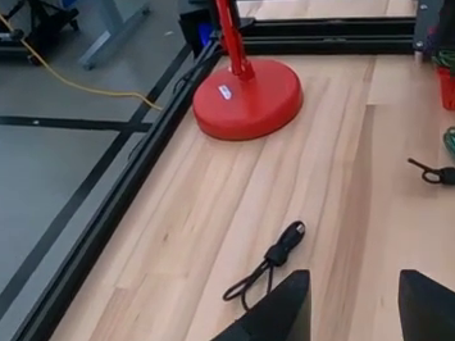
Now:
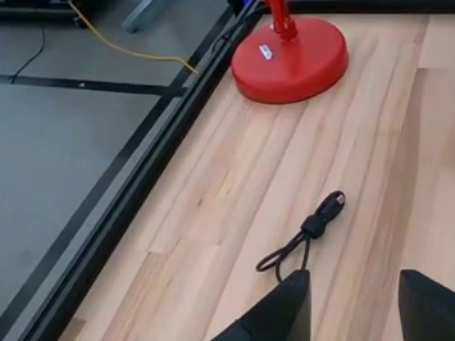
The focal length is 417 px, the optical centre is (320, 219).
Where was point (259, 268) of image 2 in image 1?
[226, 297]
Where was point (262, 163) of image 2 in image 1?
[225, 197]
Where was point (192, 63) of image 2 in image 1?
[151, 98]
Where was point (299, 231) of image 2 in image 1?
[262, 260]
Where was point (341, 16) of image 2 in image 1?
[295, 57]
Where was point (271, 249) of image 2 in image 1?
[236, 279]
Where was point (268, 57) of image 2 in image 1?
[227, 97]
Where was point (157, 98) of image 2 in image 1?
[115, 133]
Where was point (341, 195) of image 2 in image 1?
[301, 224]
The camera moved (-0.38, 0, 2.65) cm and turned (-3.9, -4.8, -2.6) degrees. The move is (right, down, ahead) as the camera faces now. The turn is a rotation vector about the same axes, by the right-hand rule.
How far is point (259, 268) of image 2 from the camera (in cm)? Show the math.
Match in image 1: (226, 297)
Lens distortion: small
Without the rotation = (226, 297) rotated by (3.9, 4.8, 2.6) degrees = (260, 264)
Disparity in y = 264 - 268 = -4 px, too small to triangulate
Depth ≈ 36.3 cm
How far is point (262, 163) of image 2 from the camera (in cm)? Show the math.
Match in image 1: (225, 197)
Lens distortion: small
Without the rotation = (225, 197) rotated by (3.9, 4.8, 2.6) degrees = (262, 165)
Disparity in y = 165 - 163 = 2 px, too small to triangulate
Depth ≈ 44.4 cm
